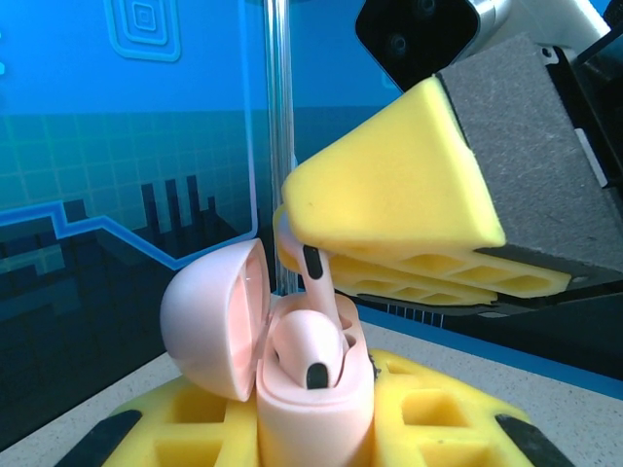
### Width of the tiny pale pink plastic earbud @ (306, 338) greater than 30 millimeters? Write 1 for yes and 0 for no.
0

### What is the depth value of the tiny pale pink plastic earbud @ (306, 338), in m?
0.061 meters

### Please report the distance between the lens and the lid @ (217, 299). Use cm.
6.0 centimeters

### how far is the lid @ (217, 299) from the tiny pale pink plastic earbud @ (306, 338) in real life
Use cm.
1.5 centimeters

